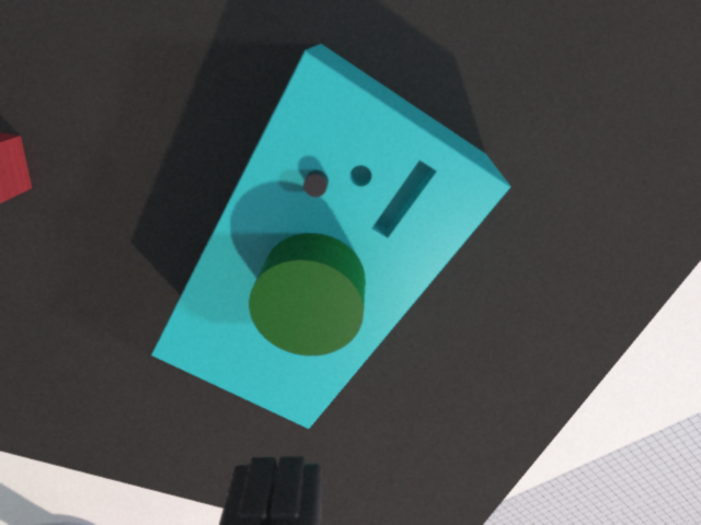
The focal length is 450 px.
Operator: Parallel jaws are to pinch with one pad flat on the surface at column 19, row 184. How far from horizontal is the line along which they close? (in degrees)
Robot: approx. 0 deg
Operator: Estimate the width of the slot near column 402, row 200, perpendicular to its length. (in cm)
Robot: approx. 0.9 centimetres
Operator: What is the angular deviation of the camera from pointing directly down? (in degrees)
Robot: approx. 29 deg
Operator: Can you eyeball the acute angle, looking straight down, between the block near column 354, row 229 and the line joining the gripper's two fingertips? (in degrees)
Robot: approx. 58 deg
